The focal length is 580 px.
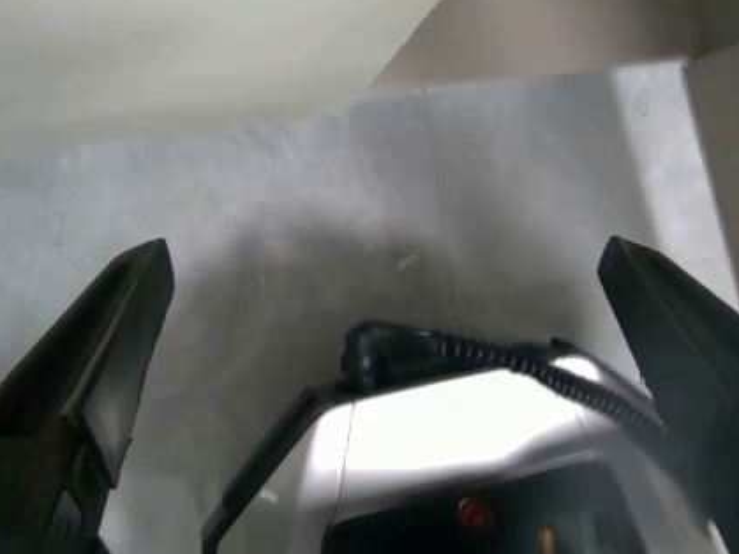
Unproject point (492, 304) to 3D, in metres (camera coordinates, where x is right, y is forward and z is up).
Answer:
(0.158, 0.745, -0.035)

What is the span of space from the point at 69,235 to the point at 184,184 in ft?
0.45

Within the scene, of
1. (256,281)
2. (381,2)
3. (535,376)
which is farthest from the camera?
(256,281)

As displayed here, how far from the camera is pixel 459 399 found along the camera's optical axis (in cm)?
48.0

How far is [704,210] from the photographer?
0.80m

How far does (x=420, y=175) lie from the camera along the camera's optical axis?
27.73 inches

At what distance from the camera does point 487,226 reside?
73.1 cm

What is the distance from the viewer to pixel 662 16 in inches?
23.48

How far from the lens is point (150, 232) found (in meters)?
0.64

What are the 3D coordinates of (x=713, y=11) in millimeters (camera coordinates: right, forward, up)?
(353, 605, 272)

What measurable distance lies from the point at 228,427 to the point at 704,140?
2.110ft

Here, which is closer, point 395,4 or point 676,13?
point 395,4

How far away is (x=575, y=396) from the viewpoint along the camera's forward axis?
1.635ft

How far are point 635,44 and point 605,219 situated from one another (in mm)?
238

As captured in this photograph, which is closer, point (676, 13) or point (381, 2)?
point (381, 2)

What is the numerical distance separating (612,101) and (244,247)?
1.646 ft

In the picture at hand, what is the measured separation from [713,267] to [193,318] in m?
0.69

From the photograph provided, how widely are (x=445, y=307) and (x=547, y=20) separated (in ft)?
1.11

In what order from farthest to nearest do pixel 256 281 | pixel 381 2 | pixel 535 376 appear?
1. pixel 256 281
2. pixel 535 376
3. pixel 381 2

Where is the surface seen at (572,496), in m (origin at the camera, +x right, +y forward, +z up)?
(0.180, 0.514, -0.195)

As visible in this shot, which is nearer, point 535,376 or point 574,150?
point 535,376

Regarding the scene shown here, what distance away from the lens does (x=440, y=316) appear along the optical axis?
0.73m

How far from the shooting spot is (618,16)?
0.59 m
